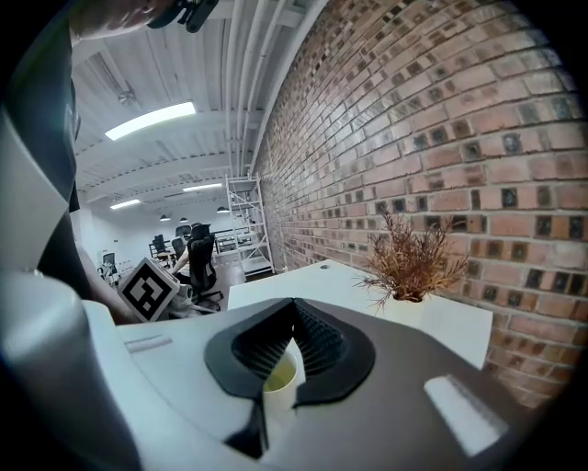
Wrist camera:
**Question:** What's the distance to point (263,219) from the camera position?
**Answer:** 101.6 in

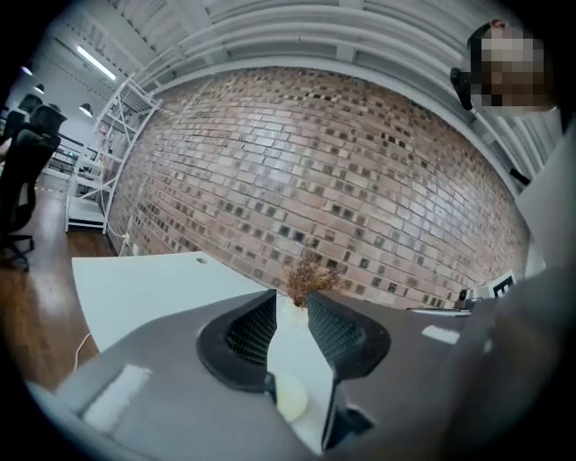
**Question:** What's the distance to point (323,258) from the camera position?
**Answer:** 23.8 in

